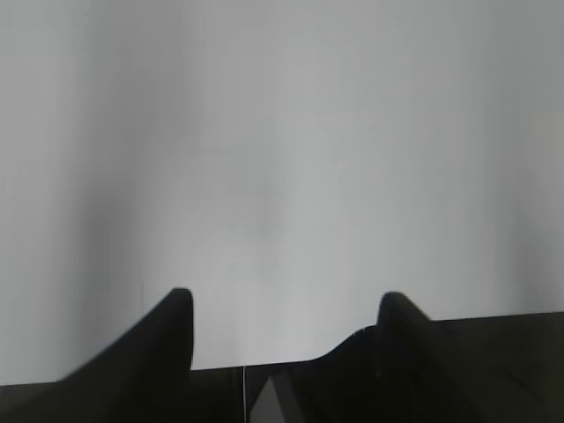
the depth at point column 508, row 309? Measure in centimeters. -> 38.5 centimeters
distance camera point column 436, row 166
Measure in centimeters. -> 39.5 centimeters
How far off is point column 261, row 387 from whoever took this picture? Measure in centimeters. -> 35.4 centimeters
Along the viewing direction, how far away is point column 33, row 33? Measure in centimeters. -> 36.8 centimeters
What depth would a depth sensor at the camera report for point column 260, row 196? Measure in centimeters. -> 37.4 centimeters
Does point column 93, row 17 lie beyond 24 centimeters of the camera? -> yes
Measure point column 30, row 272 to point column 436, row 166, straight line. Measure in centimeters. -> 35.4 centimeters
